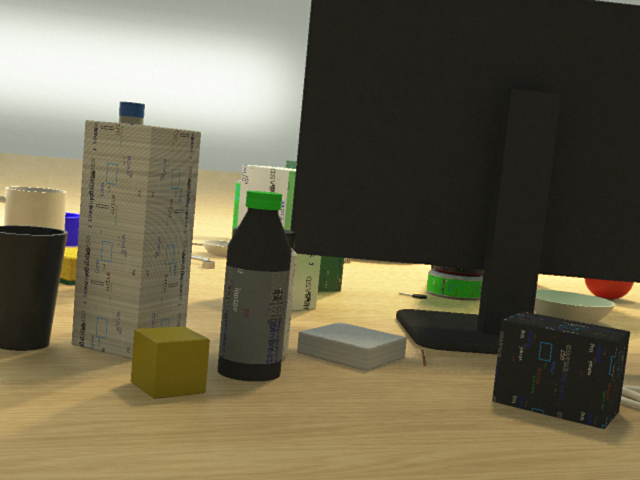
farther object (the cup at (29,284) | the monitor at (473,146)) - the monitor
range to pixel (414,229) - 899 mm
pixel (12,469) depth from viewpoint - 449 mm
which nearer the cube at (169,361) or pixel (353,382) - the cube at (169,361)
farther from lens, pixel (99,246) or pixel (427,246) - pixel (427,246)
